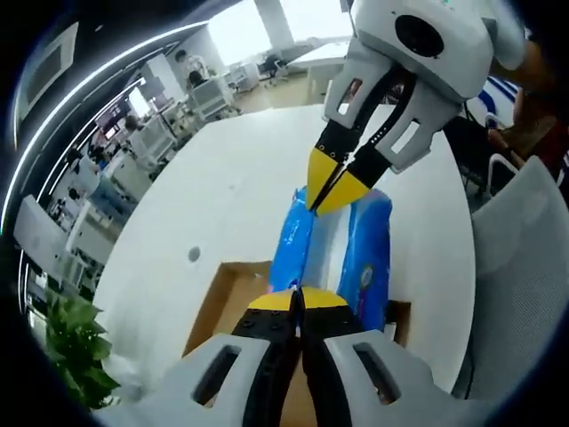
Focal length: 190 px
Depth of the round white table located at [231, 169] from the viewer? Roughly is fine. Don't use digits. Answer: five hundred seventy-two millimetres
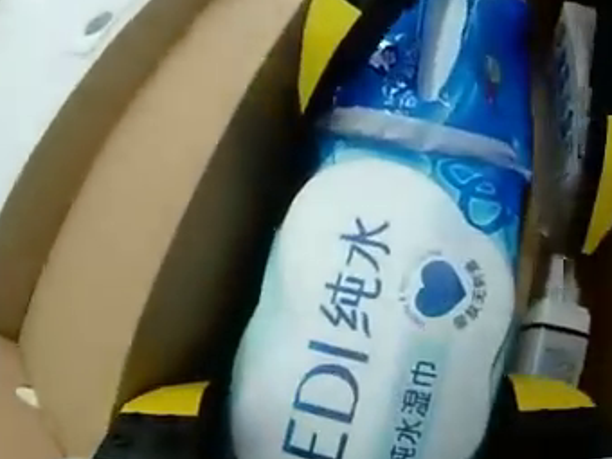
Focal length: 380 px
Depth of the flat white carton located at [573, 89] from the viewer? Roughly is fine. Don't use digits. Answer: one hundred thirty-three millimetres
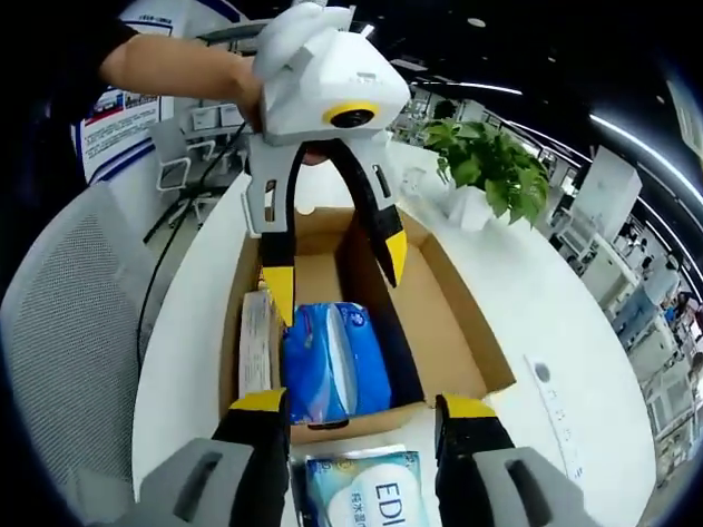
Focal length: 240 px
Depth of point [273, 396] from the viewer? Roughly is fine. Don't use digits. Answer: ninety-two millimetres
